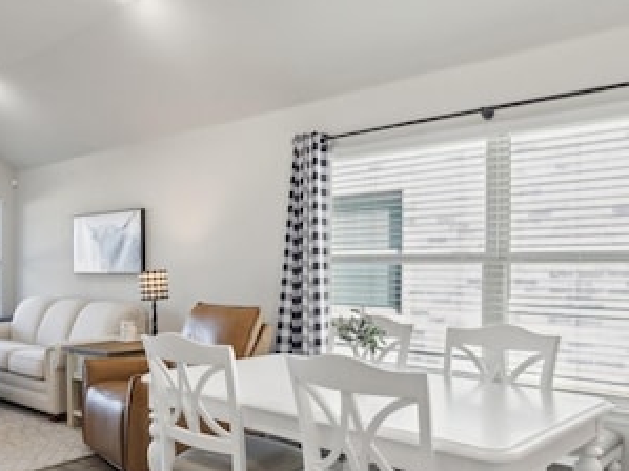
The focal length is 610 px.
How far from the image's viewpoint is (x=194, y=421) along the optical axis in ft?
7.94

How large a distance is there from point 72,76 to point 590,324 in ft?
14.1

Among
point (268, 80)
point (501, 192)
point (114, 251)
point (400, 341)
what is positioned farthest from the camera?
point (114, 251)

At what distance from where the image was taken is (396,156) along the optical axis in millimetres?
4068

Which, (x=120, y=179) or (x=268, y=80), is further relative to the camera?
(x=120, y=179)

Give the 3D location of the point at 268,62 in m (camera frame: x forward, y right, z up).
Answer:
(4.17, -0.34, 1.16)

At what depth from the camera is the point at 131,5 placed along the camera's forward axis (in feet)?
13.4

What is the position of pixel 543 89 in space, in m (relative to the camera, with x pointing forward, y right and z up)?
(3.48, 1.18, 0.76)

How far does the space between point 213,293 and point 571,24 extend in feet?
10.1

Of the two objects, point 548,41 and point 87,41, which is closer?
point 548,41

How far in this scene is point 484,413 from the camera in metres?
2.20

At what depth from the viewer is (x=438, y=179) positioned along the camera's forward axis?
3.90 meters

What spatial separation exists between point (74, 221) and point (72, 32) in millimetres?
2356

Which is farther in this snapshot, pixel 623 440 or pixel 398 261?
pixel 398 261

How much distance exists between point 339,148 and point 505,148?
1.09m

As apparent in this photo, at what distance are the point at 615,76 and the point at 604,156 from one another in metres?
0.39

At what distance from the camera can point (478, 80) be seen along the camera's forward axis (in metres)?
3.69

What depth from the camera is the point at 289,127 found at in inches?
179

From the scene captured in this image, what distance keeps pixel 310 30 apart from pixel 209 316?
208cm

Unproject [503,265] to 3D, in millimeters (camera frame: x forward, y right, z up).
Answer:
(3625, 1035, -183)

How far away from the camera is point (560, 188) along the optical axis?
3463mm

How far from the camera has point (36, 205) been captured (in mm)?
6798

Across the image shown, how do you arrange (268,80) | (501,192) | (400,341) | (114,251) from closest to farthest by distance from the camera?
(400,341), (501,192), (268,80), (114,251)
